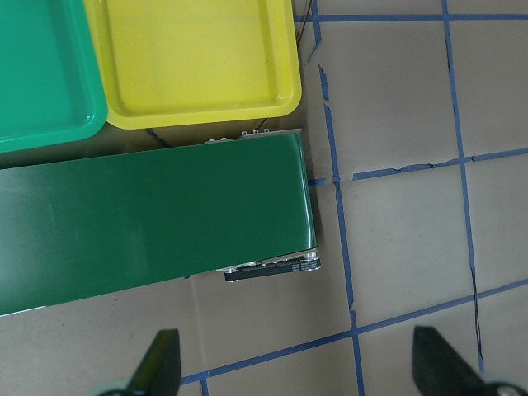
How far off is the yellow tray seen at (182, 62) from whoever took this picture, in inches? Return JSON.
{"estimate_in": 19.8}
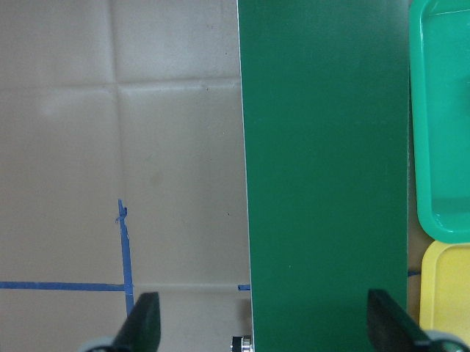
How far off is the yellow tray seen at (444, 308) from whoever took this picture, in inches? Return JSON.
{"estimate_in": 15.3}
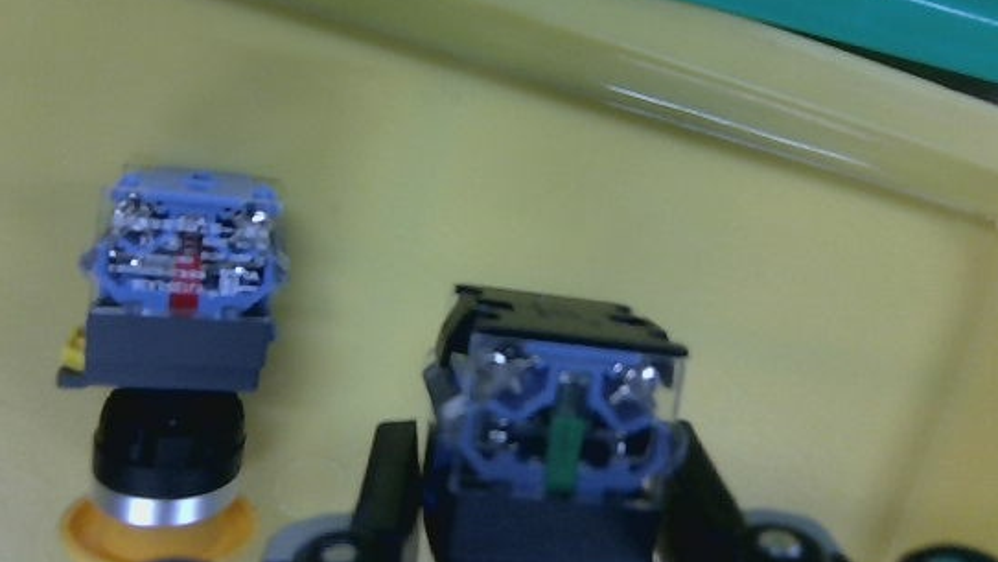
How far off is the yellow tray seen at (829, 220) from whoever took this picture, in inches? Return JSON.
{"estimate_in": 8.7}
